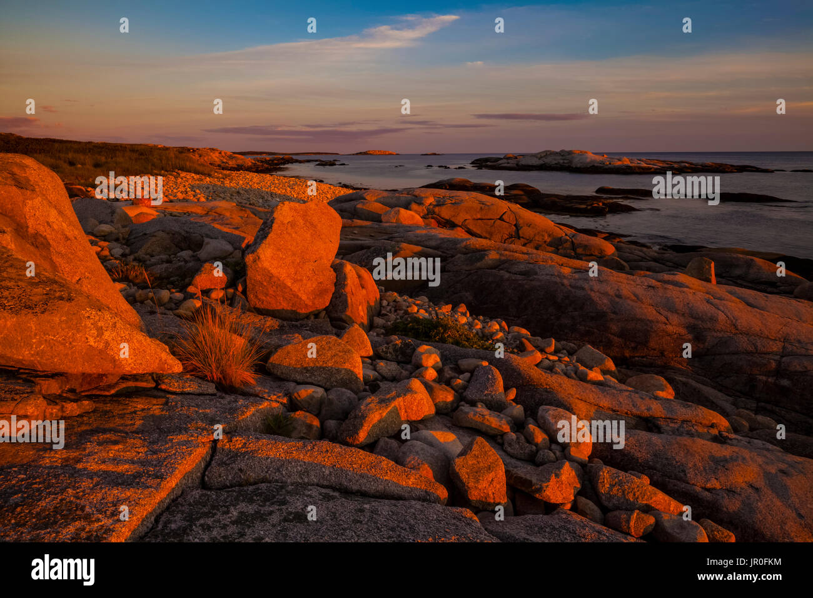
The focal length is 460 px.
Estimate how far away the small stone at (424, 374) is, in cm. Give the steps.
Edges: (413, 372), (437, 377)
Real size ~ 34.9 cm
Size in pixels = sqrt((437 - 413)**2 + (377 - 372)**2) = 25 px
Depth = focal length * real size / size in pixels = 460 * 34.9 / 25 = 642.2 cm
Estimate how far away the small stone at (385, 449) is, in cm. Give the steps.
Edges: (375, 443), (399, 452)
Real size ~ 26.8 cm
Size in pixels = sqrt((399 - 375)**2 + (452 - 443)**2) = 26 px
Depth = focal length * real size / size in pixels = 460 * 26.8 / 26 = 474.2 cm
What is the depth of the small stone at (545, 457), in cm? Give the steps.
Edges: (534, 459), (557, 459)
Real size ~ 26.2 cm
Size in pixels = 557 - 534 = 23 px
Depth = focal length * real size / size in pixels = 460 * 26.2 / 23 = 524.0 cm
